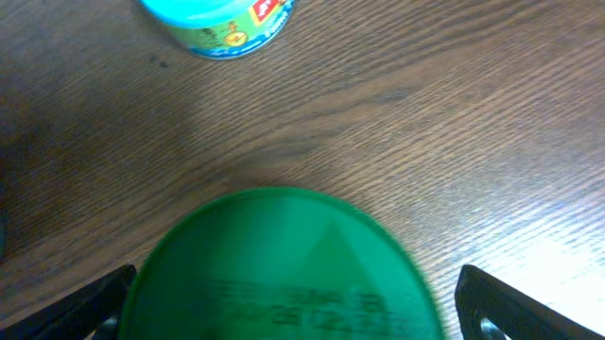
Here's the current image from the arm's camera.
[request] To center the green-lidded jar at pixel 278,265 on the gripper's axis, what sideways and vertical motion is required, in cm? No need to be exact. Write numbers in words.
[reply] left zero centimetres / up three centimetres
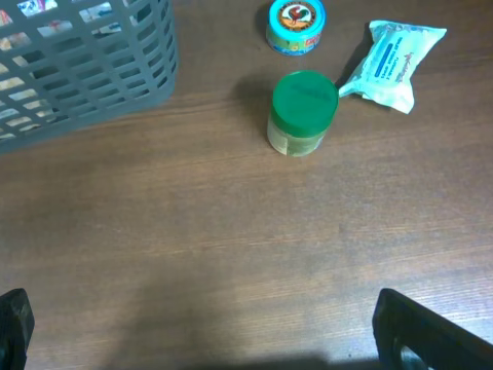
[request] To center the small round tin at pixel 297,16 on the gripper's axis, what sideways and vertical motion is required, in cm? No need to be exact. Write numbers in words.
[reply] right twelve centimetres / up nine centimetres
